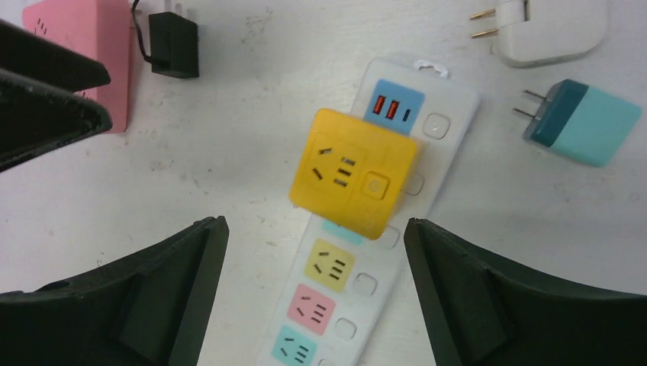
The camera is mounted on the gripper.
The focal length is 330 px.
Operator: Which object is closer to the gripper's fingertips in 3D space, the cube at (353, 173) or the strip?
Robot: the cube
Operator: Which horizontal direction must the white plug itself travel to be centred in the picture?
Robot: left
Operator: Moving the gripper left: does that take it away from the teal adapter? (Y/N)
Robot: Y
